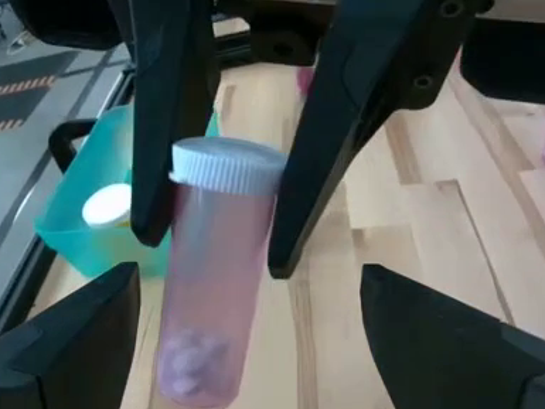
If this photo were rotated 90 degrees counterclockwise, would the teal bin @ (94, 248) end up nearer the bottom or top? Bottom
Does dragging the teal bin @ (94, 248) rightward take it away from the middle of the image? No
